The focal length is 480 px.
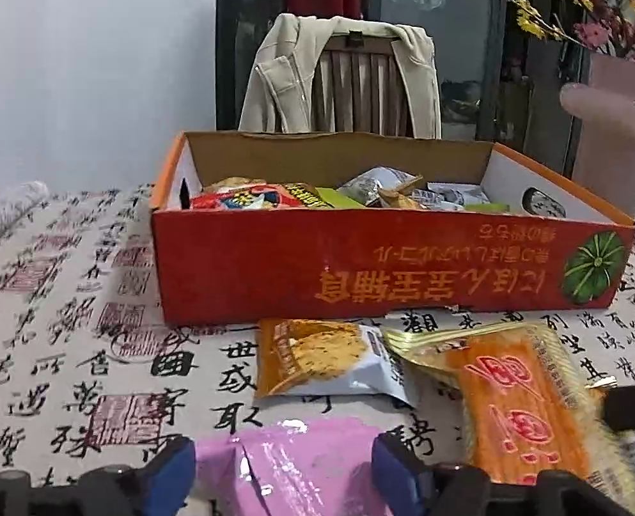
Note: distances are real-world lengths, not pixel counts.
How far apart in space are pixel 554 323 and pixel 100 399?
278 millimetres

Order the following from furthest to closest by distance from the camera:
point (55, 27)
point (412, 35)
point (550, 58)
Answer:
point (550, 58) > point (55, 27) > point (412, 35)

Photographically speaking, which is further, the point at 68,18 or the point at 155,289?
the point at 68,18

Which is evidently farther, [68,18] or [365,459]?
[68,18]

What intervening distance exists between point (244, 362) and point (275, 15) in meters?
1.685

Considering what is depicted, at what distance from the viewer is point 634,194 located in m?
0.448

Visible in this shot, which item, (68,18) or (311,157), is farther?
(68,18)

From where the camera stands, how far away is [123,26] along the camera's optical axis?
145.6 centimetres

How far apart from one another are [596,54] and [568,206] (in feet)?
0.686

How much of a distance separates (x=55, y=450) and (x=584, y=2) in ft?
1.894

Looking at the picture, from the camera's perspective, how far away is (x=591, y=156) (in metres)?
0.458

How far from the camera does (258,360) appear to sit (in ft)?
0.771

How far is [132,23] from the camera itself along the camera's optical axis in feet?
4.801

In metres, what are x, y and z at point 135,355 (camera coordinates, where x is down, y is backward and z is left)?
(0.049, -0.233, 0.095)

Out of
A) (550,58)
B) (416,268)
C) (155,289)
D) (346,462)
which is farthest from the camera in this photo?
(550,58)

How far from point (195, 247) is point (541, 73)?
3.787 meters

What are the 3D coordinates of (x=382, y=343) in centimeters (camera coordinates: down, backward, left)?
(4.2, -23.4, -3.2)

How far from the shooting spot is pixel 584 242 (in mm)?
281

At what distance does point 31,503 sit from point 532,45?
416.4 centimetres

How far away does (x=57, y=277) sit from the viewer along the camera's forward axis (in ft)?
0.994

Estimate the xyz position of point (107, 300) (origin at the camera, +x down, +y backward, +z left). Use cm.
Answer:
(2.4, -27.8, 13.1)

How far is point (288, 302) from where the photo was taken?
263 mm

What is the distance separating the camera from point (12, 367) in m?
0.213
